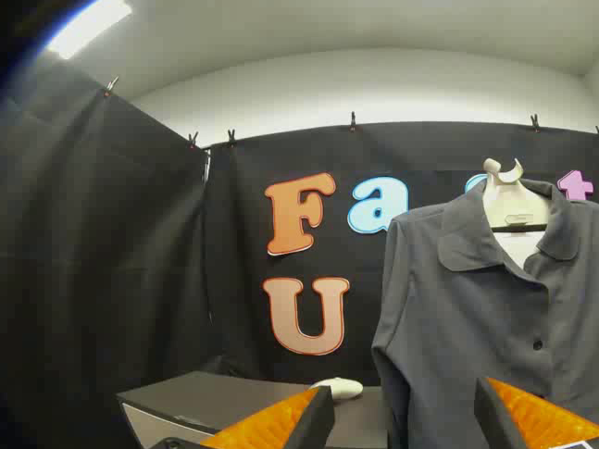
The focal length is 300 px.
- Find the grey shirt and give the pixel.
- (514,336)
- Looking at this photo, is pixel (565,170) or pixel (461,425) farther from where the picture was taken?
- That's pixel (565,170).
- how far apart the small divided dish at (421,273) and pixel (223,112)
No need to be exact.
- I don't see a small divided dish.
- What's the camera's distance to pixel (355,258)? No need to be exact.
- Approximately 109 cm.
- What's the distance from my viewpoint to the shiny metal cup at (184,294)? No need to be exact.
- I can't answer that: there isn't a shiny metal cup in the photo.
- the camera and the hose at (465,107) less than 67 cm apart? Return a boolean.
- I don't see any hose in this image.
